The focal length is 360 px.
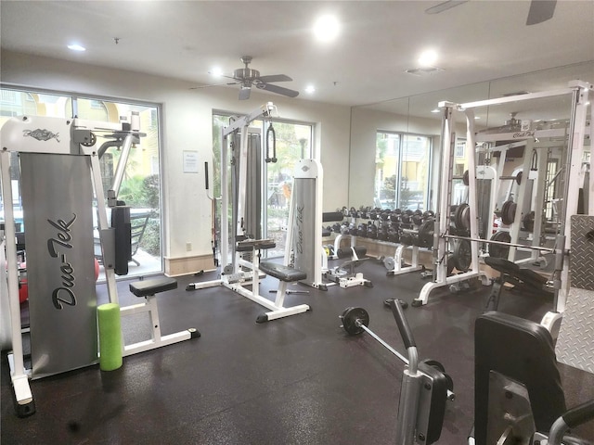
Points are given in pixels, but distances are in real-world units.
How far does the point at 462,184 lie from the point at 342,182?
2.10 meters

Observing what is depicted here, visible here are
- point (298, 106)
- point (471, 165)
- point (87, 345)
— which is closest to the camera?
point (87, 345)

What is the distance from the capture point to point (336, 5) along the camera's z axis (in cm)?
263

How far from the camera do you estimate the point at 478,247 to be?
475cm

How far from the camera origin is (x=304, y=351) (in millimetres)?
2775

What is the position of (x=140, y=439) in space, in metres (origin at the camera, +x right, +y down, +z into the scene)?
(-0.79, 1.10, 1.82)

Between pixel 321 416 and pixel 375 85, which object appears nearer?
pixel 321 416

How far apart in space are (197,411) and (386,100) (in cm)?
543

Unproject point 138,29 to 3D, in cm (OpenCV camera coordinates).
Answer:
(-136, -166, 308)

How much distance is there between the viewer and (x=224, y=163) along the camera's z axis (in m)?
4.34

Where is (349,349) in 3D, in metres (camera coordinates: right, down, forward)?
(0.41, 1.00, 2.83)

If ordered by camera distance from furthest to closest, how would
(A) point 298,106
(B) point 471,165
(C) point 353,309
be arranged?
(A) point 298,106
(B) point 471,165
(C) point 353,309

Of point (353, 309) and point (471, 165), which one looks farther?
point (471, 165)

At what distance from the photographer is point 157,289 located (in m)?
2.69

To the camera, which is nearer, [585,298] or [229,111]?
[585,298]

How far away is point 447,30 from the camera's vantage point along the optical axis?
3041 millimetres

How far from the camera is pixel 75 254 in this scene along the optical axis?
238 cm

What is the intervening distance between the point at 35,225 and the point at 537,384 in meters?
2.63

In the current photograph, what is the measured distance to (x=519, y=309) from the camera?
3.79 metres

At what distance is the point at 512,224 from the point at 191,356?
456 cm

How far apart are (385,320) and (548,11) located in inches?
102

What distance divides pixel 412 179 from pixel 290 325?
384 centimetres

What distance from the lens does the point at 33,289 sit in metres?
2.27
